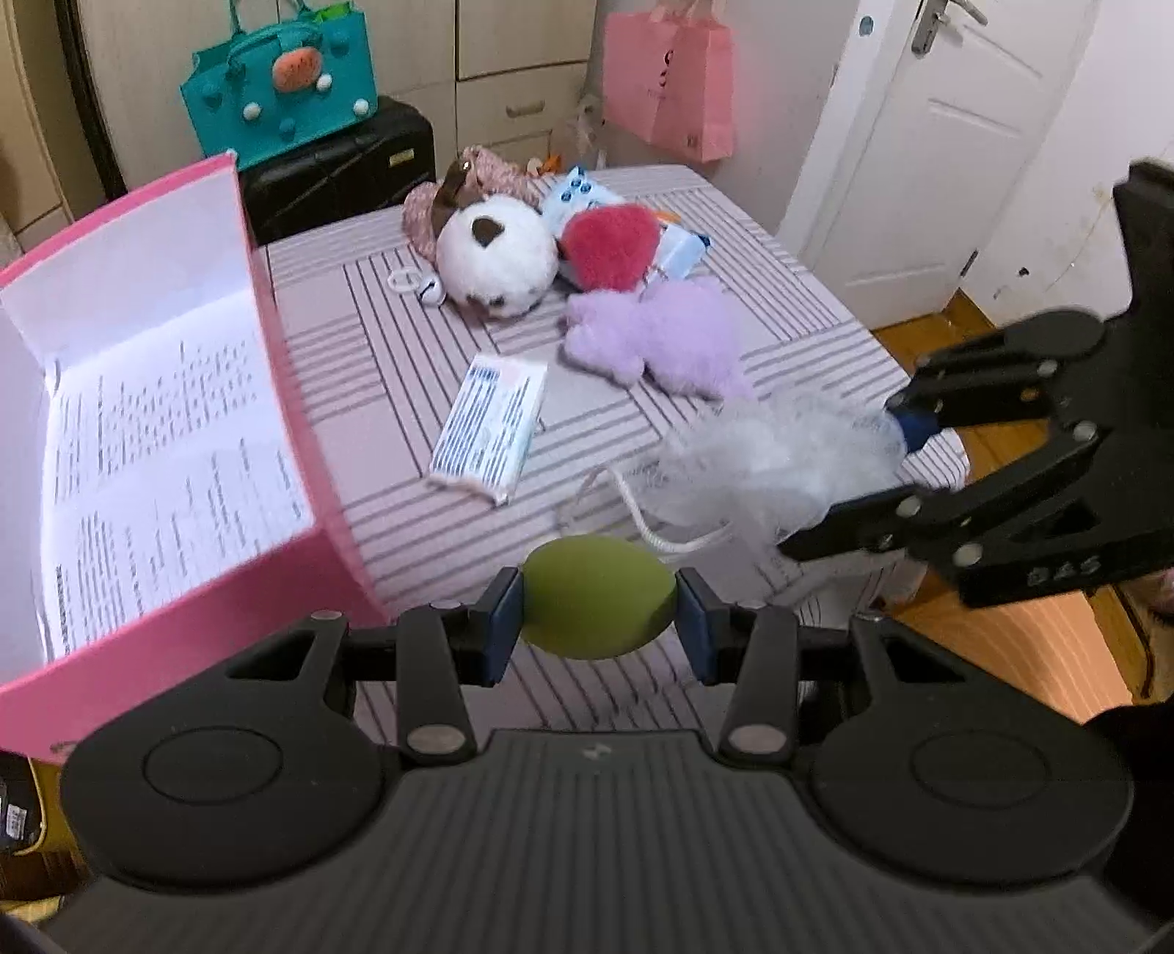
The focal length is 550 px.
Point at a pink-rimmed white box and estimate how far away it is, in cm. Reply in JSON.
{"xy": [173, 525], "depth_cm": 22.6}
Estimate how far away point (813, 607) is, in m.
0.252
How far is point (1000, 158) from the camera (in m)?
0.938
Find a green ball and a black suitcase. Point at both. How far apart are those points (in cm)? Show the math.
Green ball: at (601, 597), depth ≈ 14.2 cm
Black suitcase: at (365, 166), depth ≈ 75.8 cm
Offset in the image plane ≈ 63.3 cm
Depth offset = 75.8 - 14.2 = 61.6 cm
Total distance = sqrt(offset in the image plane^2 + depth offset^2) = sqrt(63.3^2 + 61.6^2) = 88.3 cm
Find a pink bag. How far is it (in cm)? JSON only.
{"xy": [666, 64], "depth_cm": 81.9}
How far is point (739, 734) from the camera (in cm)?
6.3
